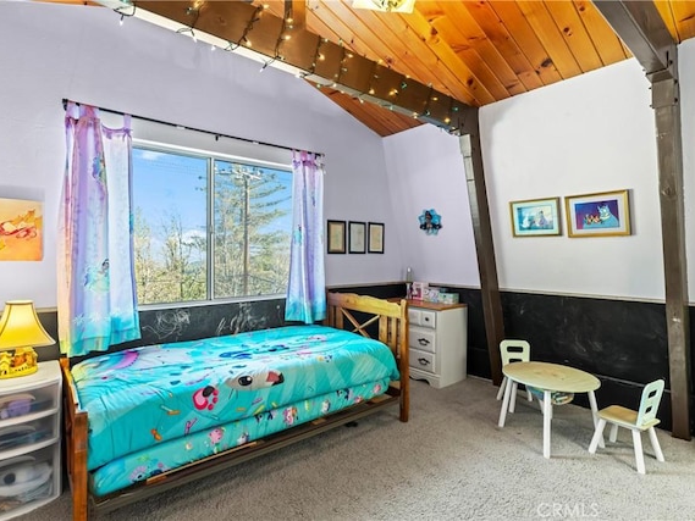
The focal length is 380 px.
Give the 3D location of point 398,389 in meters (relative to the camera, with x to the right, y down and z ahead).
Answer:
(0.41, 1.02, 2.99)

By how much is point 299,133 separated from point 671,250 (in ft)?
9.64

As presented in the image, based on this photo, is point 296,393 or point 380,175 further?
point 380,175

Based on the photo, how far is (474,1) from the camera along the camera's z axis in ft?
7.22

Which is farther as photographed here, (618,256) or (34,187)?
(618,256)

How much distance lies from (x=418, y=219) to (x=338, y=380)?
2174 millimetres

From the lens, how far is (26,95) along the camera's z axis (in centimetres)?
225

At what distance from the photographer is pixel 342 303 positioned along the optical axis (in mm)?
3484

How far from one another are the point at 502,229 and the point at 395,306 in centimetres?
128

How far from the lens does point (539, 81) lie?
2740mm

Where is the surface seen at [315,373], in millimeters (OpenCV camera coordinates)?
(-204, 728, 2426)

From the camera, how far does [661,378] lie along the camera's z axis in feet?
9.17

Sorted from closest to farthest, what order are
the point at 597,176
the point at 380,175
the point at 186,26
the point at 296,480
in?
the point at 186,26 → the point at 296,480 → the point at 597,176 → the point at 380,175

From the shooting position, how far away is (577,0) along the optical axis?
2086 millimetres

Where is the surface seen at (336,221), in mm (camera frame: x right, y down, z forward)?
(-111, -392, 3811)

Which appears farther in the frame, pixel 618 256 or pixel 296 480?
pixel 618 256

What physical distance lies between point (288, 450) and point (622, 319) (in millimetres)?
2684

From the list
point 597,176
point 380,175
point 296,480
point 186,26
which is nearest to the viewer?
point 186,26

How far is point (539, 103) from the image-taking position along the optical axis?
111 inches

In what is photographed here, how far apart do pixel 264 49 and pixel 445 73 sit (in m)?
1.47

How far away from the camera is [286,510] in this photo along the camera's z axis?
190 cm

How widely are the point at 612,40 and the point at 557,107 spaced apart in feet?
1.68

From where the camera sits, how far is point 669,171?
2312 millimetres
